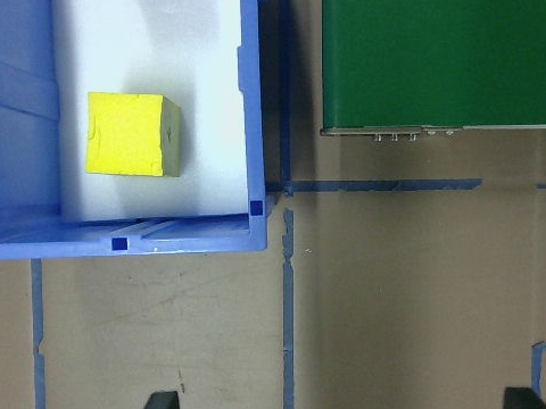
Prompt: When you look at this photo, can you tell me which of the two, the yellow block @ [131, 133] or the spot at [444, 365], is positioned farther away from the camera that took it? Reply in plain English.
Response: My answer is the spot at [444, 365].

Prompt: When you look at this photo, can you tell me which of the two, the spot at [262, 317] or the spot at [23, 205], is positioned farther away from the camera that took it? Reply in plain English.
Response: My answer is the spot at [262, 317].

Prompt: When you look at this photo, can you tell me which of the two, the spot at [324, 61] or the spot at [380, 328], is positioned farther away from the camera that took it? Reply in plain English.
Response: My answer is the spot at [380, 328].

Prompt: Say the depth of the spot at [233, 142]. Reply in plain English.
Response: Somewhere near 46.5 centimeters.

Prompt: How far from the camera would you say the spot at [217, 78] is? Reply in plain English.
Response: 46.4 centimeters from the camera.

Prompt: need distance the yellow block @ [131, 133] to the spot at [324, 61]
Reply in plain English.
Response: Best guess: 16.3 centimeters.

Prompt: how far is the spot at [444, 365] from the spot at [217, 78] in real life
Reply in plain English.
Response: roughly 34.2 centimeters

